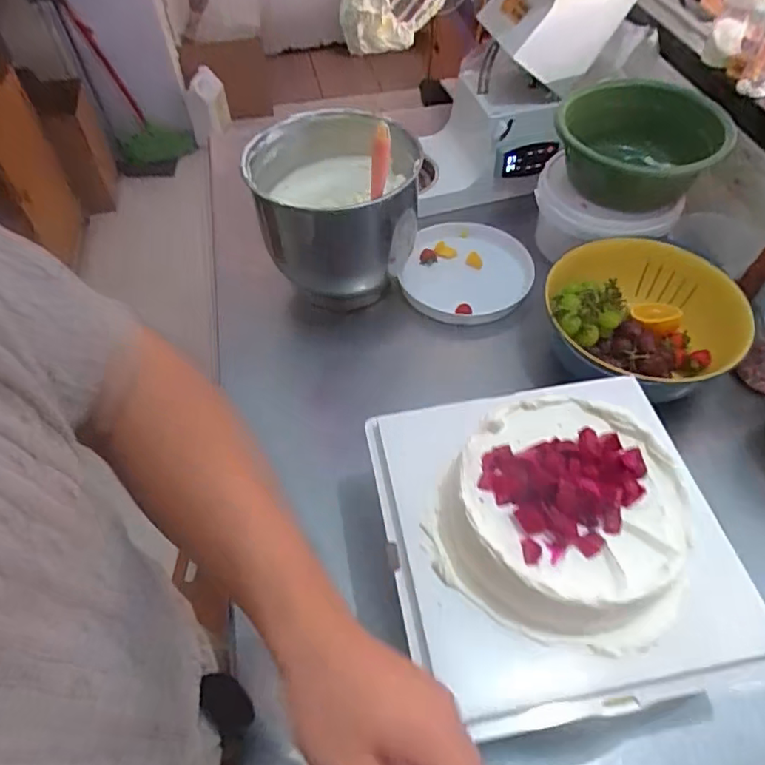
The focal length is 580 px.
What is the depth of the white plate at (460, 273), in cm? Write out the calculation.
Edges: (398, 277), (534, 277)
Actual size ≈ 20.5 cm
Size in pixels = 534 - 398 = 136 px
Depth = focal length × actual size / size in pixels = 580 × 20.5 / 136 = 87.4 cm
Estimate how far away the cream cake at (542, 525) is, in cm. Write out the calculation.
Edges: (422, 525), (691, 525)
Actual size ≈ 22.0 cm
Size in pixels = 691 - 422 = 269 px
Depth = focal length × actual size / size in pixels = 580 × 22.0 / 269 = 47.4 cm
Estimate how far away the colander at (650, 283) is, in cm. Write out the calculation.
Edges: (547, 311), (753, 311)
Actual size ≈ 26.9 cm
Size in pixels = 753 - 547 = 206 px
Depth = focal length × actual size / size in pixels = 580 × 26.9 / 206 = 75.7 cm
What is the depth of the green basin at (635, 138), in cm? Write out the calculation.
Edges: (557, 137), (737, 137)
Actual size ≈ 26.6 cm
Size in pixels = 737 - 557 = 180 px
Depth = focal length × actual size / size in pixels = 580 × 26.6 / 180 = 85.7 cm
